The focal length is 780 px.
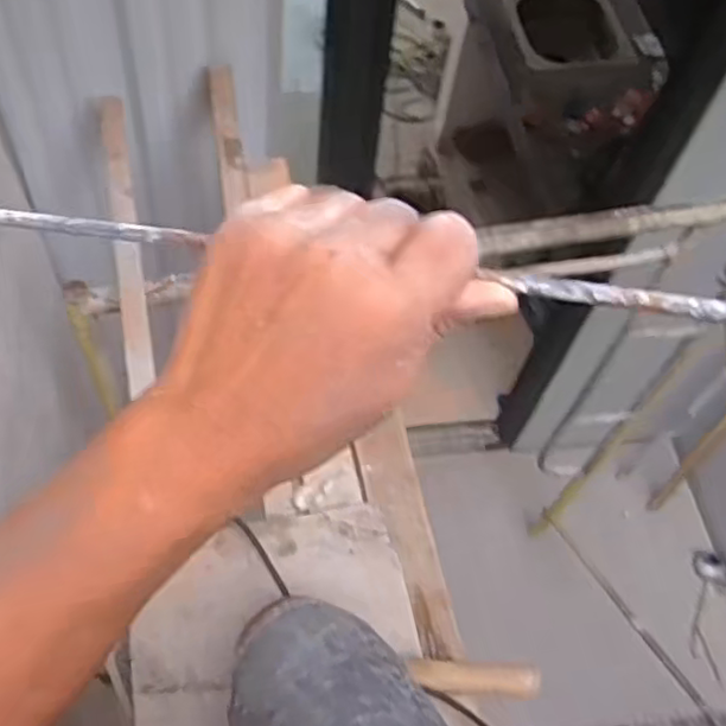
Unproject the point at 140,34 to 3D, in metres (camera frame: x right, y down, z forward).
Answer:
(-0.377, -0.544, 1.286)

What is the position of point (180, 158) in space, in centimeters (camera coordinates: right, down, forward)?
(-34.8, -38.1, 144.5)

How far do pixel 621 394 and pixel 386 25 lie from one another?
1.05m

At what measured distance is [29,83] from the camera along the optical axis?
4.349 feet

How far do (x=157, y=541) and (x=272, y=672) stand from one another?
1.532 ft

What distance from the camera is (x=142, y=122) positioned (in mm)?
1407

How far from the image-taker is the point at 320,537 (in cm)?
91.7

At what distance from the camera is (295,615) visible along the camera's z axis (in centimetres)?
72.4

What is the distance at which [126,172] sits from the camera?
3.910 feet

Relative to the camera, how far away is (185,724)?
2.569ft

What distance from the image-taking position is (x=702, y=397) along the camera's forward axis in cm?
275.1

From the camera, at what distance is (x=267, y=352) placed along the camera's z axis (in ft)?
0.90

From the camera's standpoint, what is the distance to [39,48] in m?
1.28

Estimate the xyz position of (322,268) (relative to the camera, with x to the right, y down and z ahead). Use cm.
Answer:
(-1.6, -3.2, 27.0)

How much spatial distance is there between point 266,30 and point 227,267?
3.801 feet

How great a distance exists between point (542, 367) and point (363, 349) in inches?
95.41
